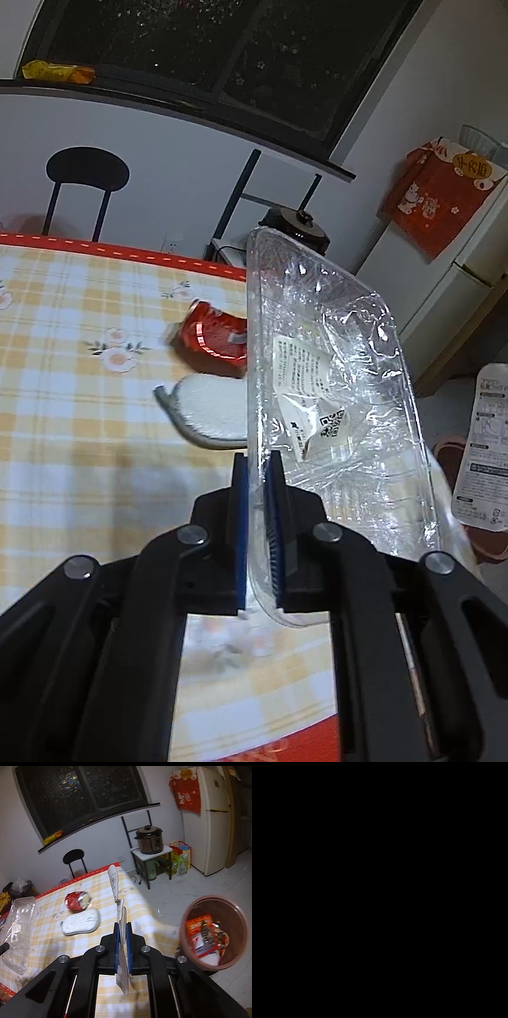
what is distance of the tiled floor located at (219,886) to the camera about 1161 millimeters
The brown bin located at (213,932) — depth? about 335 millimeters
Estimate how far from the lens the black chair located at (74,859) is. about 1058 millimeters
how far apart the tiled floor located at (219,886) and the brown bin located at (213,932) about 1200 millimeters
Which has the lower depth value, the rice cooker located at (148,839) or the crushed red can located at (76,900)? the crushed red can
